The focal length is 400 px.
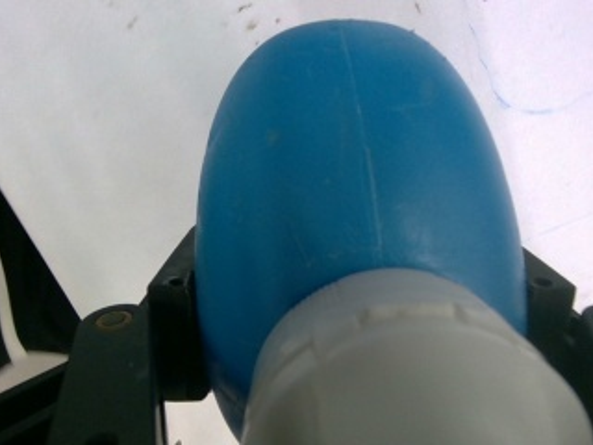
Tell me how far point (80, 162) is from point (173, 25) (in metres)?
0.10

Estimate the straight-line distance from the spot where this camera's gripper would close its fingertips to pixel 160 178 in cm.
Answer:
17.1

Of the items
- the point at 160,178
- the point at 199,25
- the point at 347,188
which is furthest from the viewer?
the point at 160,178

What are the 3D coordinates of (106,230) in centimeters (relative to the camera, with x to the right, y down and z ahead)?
(-12.1, 0.5, 25.8)

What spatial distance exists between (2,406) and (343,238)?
0.226ft

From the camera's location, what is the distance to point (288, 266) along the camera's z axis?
77 mm

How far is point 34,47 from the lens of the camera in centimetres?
23.2

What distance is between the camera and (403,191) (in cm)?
7.9

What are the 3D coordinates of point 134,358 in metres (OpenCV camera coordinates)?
(-0.029, 0.024, 0.072)

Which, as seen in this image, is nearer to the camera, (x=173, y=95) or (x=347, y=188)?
(x=347, y=188)

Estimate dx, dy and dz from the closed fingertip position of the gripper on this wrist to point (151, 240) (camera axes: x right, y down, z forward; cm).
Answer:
(-10.4, 0.3, 14.7)

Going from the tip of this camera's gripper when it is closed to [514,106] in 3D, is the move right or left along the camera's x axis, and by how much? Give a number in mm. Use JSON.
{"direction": "right", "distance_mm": 119}

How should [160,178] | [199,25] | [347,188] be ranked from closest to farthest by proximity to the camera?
1. [347,188]
2. [199,25]
3. [160,178]

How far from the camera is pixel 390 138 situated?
0.268 feet

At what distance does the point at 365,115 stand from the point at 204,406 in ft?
0.88

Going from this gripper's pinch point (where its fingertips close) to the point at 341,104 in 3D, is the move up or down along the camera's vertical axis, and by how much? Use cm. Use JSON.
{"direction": "up", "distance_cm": 3.3}

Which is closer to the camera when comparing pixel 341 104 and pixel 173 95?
pixel 341 104

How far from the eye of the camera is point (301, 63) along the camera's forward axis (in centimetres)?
8.9

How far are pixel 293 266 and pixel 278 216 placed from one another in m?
0.01

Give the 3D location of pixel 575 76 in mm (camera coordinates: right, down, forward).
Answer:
(164, -86, 233)

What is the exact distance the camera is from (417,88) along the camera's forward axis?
8.8 centimetres

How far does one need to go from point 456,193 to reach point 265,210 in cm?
3.9

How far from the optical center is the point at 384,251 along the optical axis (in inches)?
2.95

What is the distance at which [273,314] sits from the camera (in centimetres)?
7.7

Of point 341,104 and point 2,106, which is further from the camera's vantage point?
point 2,106

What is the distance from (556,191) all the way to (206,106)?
223 millimetres

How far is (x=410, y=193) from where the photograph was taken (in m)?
0.08
